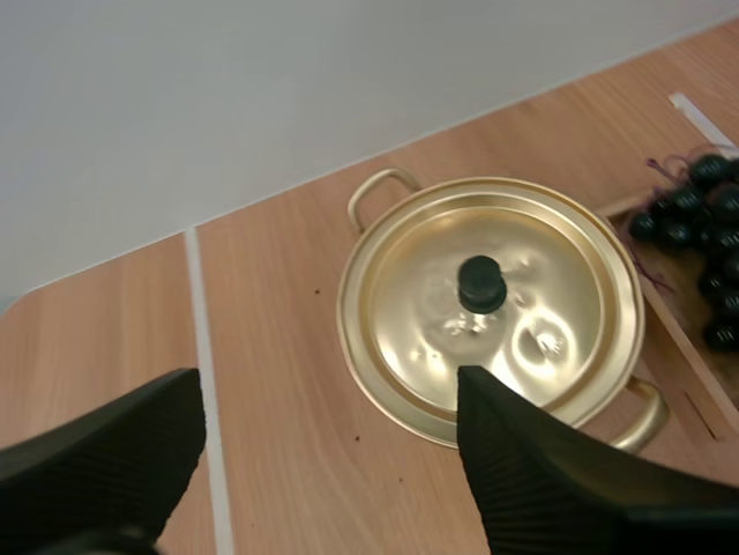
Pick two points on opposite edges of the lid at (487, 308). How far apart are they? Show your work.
Physical size ≈ 16.5 cm
Edge pixels: (339, 333), (637, 283)
Size in pixels = √((637 − 339)² + (333 − 283)²) = 302 px
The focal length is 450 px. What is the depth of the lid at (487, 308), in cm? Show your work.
Depth = focal length × physical size / size in pixels = 450 × 16.5 / 302 = 24.6 cm
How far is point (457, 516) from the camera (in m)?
0.274
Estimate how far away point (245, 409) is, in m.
0.338
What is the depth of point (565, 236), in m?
0.263
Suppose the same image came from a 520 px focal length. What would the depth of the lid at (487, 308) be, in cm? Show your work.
Depth = focal length × physical size / size in pixels = 520 × 16.5 / 302 = 28.4 cm
